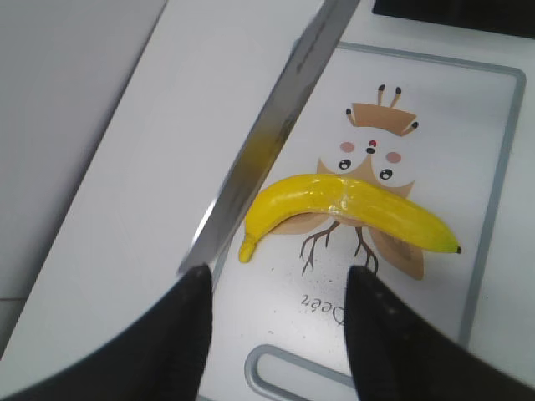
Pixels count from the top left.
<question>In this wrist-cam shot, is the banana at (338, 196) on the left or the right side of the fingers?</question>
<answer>That's right.</answer>
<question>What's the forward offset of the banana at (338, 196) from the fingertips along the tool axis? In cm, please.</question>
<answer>Roughly 22.8 centimetres ahead of the tips.</answer>
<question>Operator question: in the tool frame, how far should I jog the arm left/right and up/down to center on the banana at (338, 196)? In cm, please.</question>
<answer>Go 5.6 centimetres right and 5.8 centimetres down.</answer>
